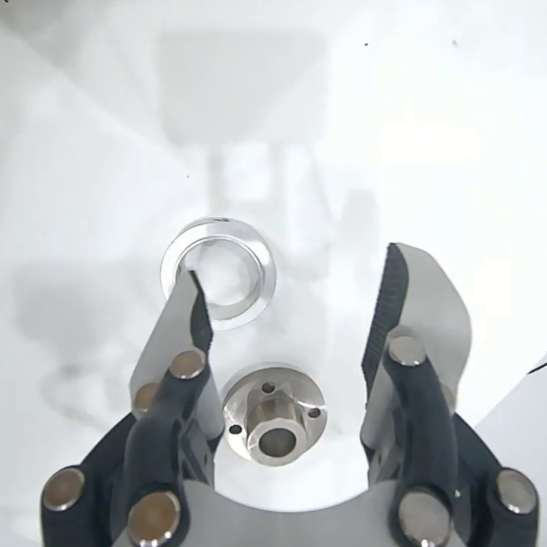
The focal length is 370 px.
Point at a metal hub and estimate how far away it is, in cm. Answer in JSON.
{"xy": [272, 417], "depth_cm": 17.1}
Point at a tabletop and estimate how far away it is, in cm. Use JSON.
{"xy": [23, 45], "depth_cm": 13.1}
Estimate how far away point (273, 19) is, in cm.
14.1
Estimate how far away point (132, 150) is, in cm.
14.8
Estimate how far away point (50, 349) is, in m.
0.166
